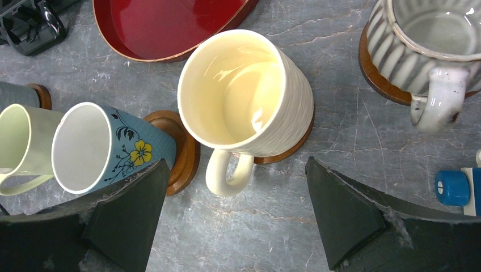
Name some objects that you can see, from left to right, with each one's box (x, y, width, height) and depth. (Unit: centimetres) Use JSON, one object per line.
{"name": "cream ceramic mug", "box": [0, 104, 64, 92], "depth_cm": 32.5}
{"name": "black plastic part", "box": [0, 0, 76, 56], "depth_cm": 44.5}
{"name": "brown wooden coaster", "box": [27, 83, 25, 27], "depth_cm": 43.4}
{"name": "blue floral cup", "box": [52, 102, 124, 92], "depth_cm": 25.3}
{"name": "red tray", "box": [93, 0, 166, 62], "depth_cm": 35.6}
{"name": "brown wooden coaster", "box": [144, 110, 56, 86], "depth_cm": 28.9}
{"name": "cream ceramic mug", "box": [178, 29, 136, 167], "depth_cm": 26.2}
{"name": "brown wooden coaster", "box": [254, 110, 61, 54], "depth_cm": 25.7}
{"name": "brown wooden coaster", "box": [358, 24, 121, 82], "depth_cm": 22.3}
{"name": "gray striped mug", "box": [366, 0, 115, 133], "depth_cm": 17.7}
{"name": "blue and white toy", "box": [434, 150, 47, 66], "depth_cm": 17.4}

